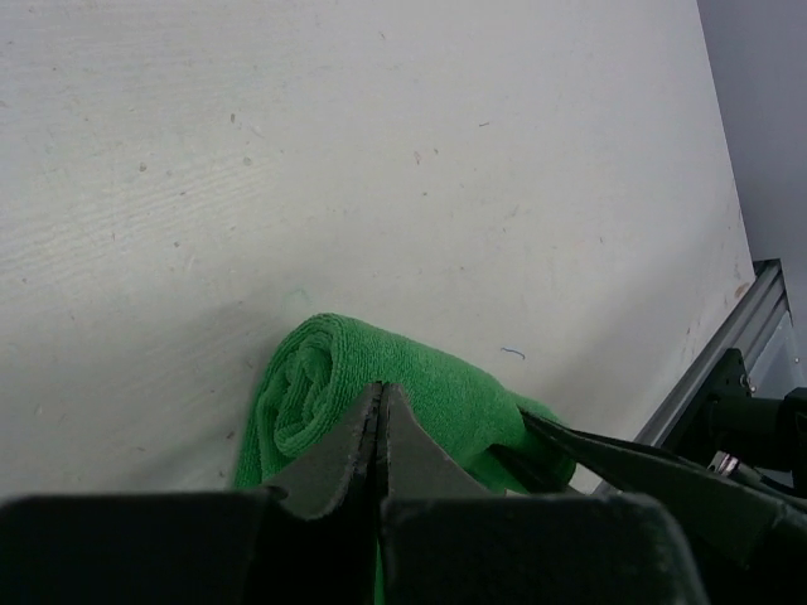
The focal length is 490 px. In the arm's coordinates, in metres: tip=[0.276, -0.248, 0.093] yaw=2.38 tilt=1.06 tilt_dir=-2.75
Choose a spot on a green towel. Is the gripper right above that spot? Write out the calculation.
Green towel: pixel (323, 364)
Going straight down, the gripper lands at: (332, 380)
Error right in the image ≈ 0.000 m
Error up in the image ≈ 0.006 m
Image right, in the arm's axes = (cos(yaw), sin(yaw)) = (cos(2.38), sin(2.38)) = (-0.724, 0.690)
Image up, in the arm's axes = (-sin(yaw), cos(yaw)) = (-0.690, -0.724)
Move = error right · image right + error up · image up = 0.000 · (-0.724, 0.690) + 0.006 · (-0.690, -0.724) = (-0.004, -0.004) m
Goal = tip + move = (0.276, -0.248) + (-0.004, -0.004) = (0.272, -0.252) m
Length of the move = √((-0.004)² + (-0.004)²) = 0.006 m
Lined up (within 0.02 m)? 0.006 < 0.02, so yes
